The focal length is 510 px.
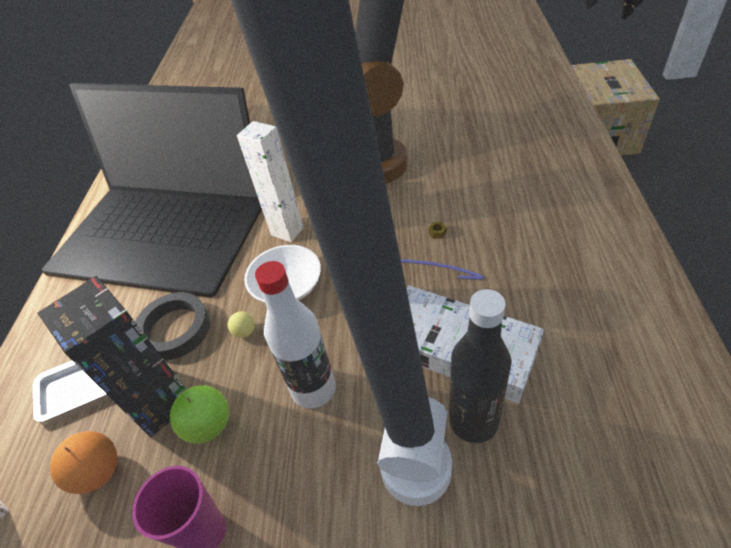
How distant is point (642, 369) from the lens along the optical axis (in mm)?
638

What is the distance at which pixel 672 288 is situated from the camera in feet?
2.340

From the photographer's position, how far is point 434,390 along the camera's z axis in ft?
2.130

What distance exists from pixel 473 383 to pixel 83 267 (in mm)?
690

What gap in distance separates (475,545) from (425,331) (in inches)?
9.87

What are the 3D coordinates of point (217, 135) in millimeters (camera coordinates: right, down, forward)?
(-251, -234, 860)

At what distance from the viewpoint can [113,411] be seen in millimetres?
679

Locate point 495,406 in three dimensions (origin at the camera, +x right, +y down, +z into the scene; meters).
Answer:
(0.138, 0.140, 0.538)

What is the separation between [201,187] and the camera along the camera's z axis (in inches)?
36.71

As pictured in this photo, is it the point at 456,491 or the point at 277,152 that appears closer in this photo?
the point at 456,491

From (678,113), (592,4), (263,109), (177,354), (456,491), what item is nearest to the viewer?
(456,491)

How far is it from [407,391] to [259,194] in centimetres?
49.5

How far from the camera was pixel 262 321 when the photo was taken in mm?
753

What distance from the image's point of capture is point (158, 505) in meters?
0.520

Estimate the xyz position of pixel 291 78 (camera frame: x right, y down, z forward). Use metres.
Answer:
(-0.031, -0.081, 0.211)

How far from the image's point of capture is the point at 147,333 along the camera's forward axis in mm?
749

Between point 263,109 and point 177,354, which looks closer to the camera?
point 177,354

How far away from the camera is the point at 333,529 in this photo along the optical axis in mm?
553

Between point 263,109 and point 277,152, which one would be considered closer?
point 277,152

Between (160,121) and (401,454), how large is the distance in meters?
0.700

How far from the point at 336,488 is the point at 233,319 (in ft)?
0.891

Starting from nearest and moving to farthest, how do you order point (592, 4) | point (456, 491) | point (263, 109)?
1. point (456, 491)
2. point (592, 4)
3. point (263, 109)

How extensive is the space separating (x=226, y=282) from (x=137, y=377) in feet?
0.840
